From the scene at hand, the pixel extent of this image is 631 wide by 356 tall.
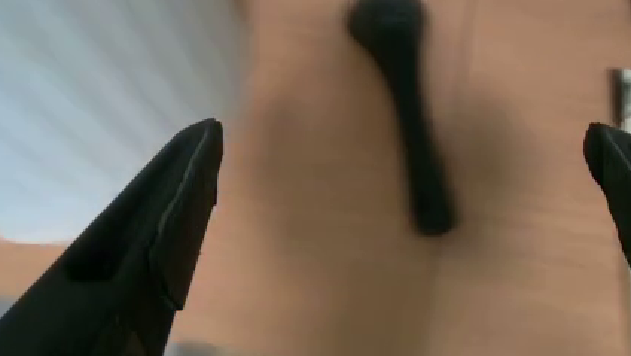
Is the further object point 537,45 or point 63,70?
point 537,45

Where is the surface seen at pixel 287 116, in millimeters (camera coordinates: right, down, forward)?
(-14, -32, 260)

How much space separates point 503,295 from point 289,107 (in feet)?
0.46

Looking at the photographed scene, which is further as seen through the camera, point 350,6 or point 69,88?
point 350,6

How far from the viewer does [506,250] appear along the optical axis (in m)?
0.22

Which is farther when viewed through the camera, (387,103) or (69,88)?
(387,103)

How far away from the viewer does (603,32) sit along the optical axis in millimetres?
269

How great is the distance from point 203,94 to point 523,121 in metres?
0.17

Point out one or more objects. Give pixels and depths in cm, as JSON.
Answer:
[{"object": "little black spoon", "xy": [410, 118], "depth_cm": 24.8}]

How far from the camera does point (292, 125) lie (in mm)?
257

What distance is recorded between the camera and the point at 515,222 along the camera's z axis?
22.5cm

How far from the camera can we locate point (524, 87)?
10.13 inches

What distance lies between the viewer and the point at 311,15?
0.29 metres

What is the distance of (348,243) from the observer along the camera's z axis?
0.754ft

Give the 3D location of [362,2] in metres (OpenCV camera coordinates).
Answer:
(0.027, -0.102, 0.278)

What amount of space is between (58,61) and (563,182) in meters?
0.22

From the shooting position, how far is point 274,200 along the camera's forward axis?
241 millimetres

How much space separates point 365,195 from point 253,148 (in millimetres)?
63
